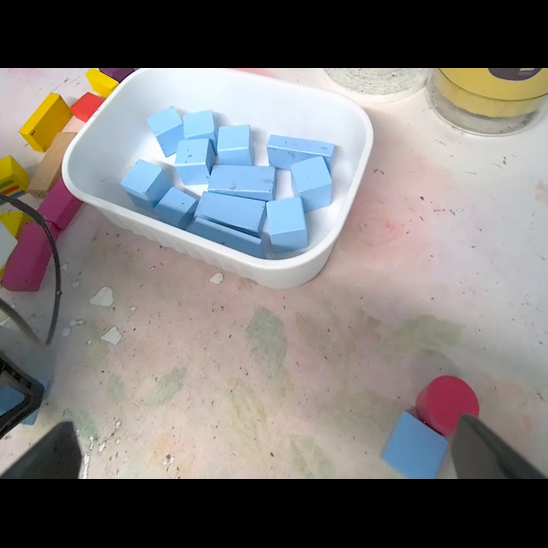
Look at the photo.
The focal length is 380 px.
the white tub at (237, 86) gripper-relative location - 1 in left, 1 in up and 13 in forward
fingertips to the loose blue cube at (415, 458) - 7 in
